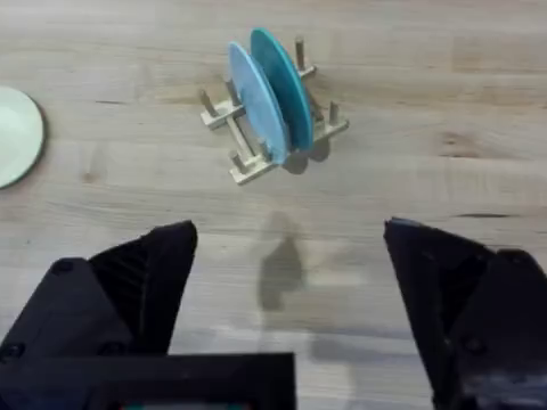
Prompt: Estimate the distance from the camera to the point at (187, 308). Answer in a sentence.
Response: The distance from the camera to the point at (187, 308) is 41.4 centimeters.

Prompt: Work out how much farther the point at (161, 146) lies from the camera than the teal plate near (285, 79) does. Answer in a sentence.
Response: Taking the teal plate near (285, 79) as the reference, the point at (161, 146) is farther away by 11.5 centimeters.

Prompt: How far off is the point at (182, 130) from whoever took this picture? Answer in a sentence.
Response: In this image, the depth of the point at (182, 130) is roughly 44.3 centimeters.

